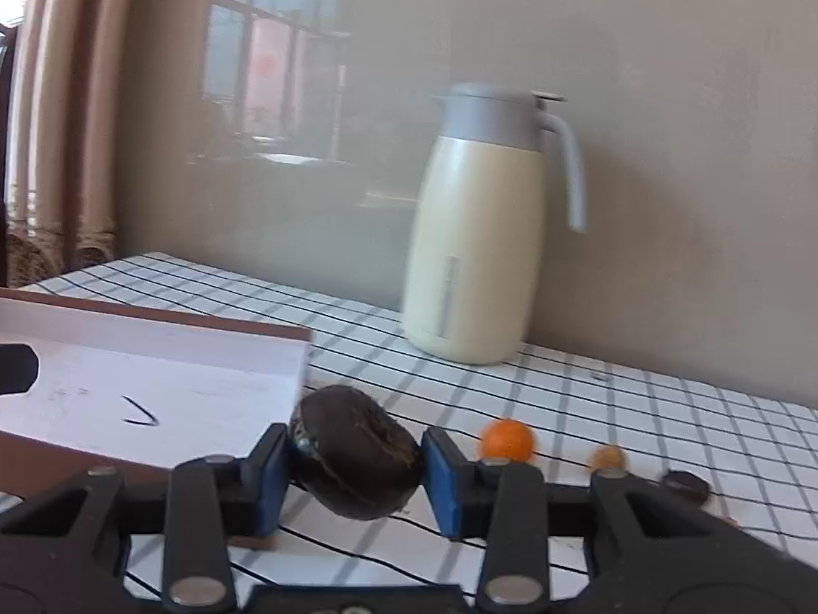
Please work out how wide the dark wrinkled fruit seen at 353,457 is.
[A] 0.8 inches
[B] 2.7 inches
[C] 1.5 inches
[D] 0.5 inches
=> [C]
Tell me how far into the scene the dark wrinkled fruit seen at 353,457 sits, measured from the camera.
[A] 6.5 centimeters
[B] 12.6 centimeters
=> [B]
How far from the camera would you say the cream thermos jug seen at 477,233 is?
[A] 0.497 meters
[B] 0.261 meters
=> [A]
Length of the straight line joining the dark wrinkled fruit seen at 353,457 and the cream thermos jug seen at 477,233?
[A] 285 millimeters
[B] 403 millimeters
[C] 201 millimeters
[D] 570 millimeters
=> [B]
